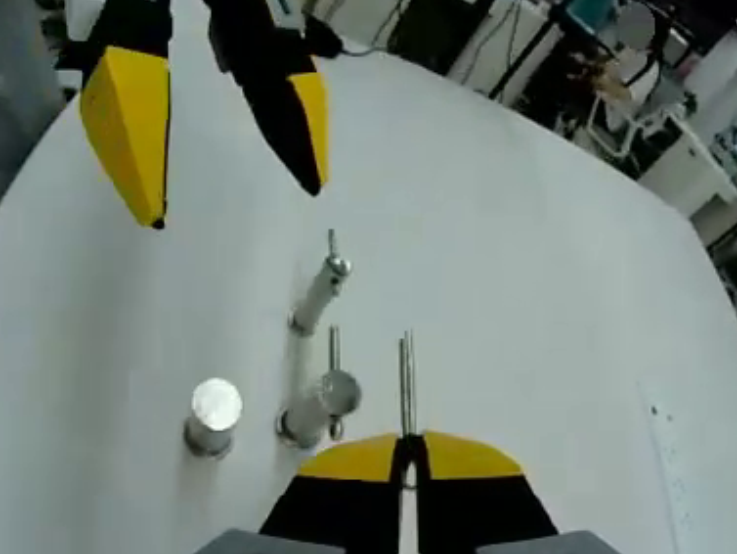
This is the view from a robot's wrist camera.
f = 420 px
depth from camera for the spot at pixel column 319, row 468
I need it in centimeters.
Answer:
Approximately 8.9 cm.
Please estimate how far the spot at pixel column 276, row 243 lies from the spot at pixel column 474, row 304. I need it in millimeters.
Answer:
Approximately 158 mm.
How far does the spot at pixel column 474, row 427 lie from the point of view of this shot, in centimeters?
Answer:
Approximately 25.5 cm.
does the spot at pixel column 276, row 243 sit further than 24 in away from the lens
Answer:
No.
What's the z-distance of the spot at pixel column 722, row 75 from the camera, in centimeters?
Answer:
Approximately 341.8 cm.
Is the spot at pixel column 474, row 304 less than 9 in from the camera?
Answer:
No.
